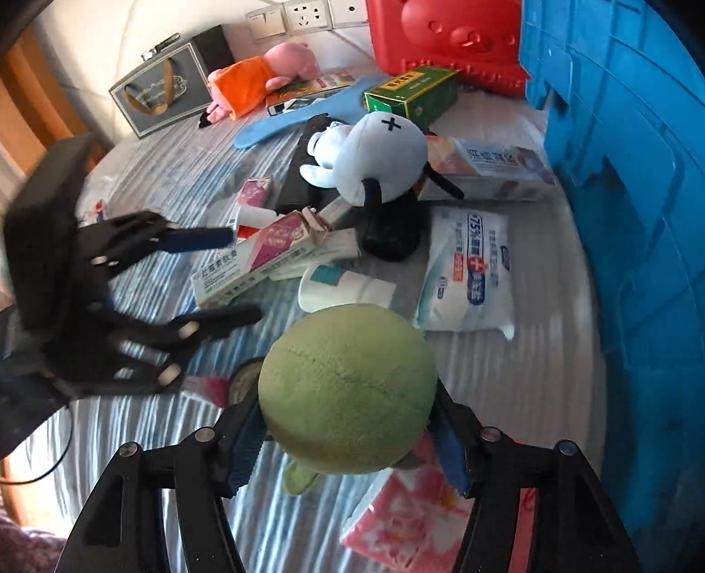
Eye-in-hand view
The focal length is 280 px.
I need to know: is the fuzzy green plush ball @ x=349, y=390 over 8 inches from the camera?
a) Yes b) No
=> b) No
In this picture, how far from the camera is the orange-clad cloth doll @ x=253, y=82?
a) 13.9 inches b) 1.6 inches c) 6.7 inches d) 3.3 inches
=> a) 13.9 inches
So how far away from us is the surface at x=363, y=464 in this picture?
a) 3.2 inches b) 2.3 inches
=> a) 3.2 inches
Need to know the nearer one: the surface at x=582, y=348 or the surface at x=147, y=305.
a) the surface at x=582, y=348 b) the surface at x=147, y=305
=> a) the surface at x=582, y=348
